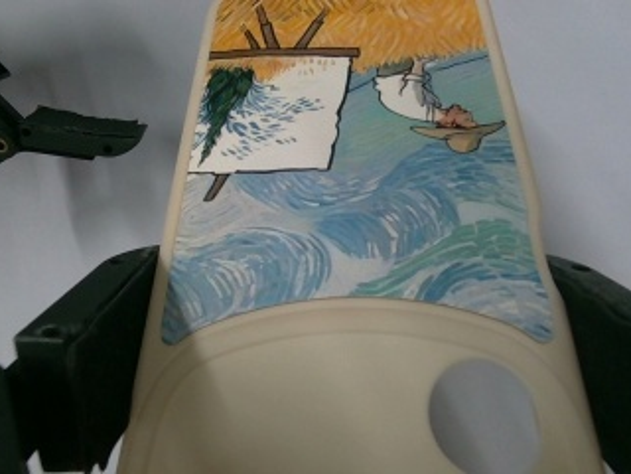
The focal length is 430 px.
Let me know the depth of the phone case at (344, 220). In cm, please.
~8.0 cm.
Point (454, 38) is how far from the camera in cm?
~9.6 cm.
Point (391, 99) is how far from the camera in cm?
~9.0 cm.
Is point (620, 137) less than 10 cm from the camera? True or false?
False.
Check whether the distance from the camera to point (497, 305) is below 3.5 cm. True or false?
False.
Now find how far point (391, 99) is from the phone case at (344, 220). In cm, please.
~2.9 cm.
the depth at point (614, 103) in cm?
~18.1 cm.
